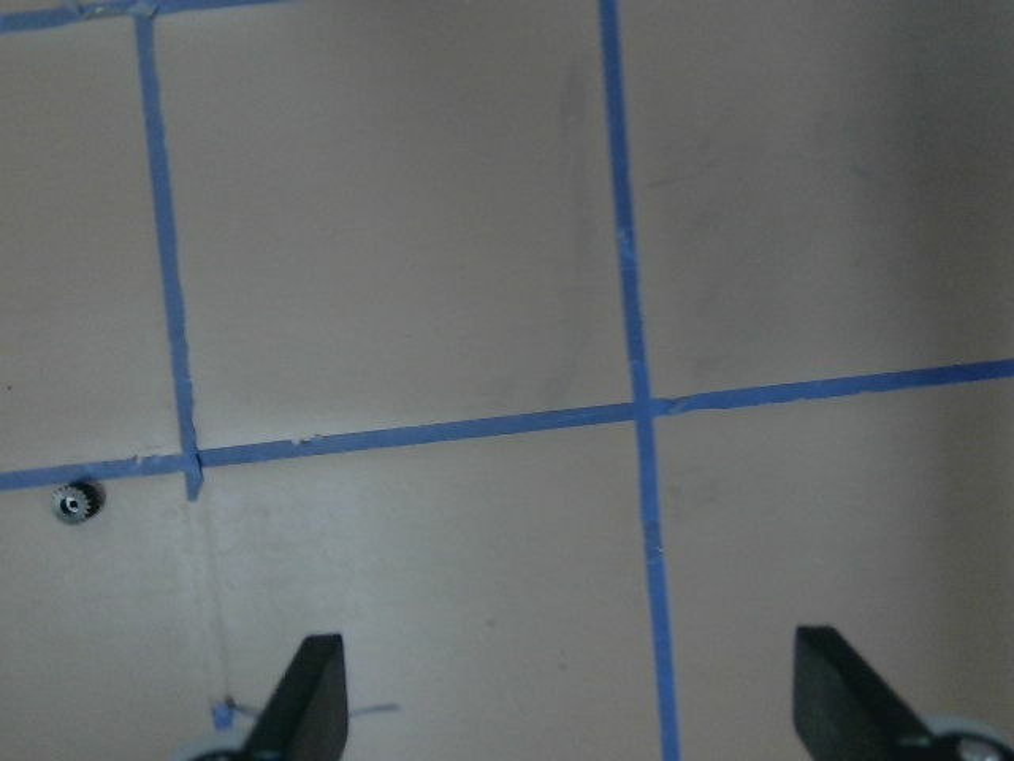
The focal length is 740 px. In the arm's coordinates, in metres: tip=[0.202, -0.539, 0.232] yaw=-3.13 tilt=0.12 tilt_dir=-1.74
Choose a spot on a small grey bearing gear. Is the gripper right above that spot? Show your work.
Small grey bearing gear: pixel (75, 500)
Where the gripper would land: (524, 489)
Gap right in the image ≈ -0.241 m
Gap up in the image ≈ 0.003 m
Image right, in the arm's axes = (cos(yaw), sin(yaw)) = (cos(-3.13), sin(-3.13)) = (-1.000, -0.012)
Image up, in the arm's axes = (-sin(yaw), cos(yaw)) = (0.012, -1.000)
Move = gap right × image right + gap up × image up = -0.241 × (-1.000, -0.012) + 0.003 × (0.012, -1.000) = (0.241, 0.000) m
Target = tip + move = (0.202, -0.539) + (0.241, 0.000) = (0.443, -0.539) m
Distance to move = √(0.241² + 0.000²) = 0.241 m
Lined up (within 0.02 m)? 0.241 ≥ 0.02, so no
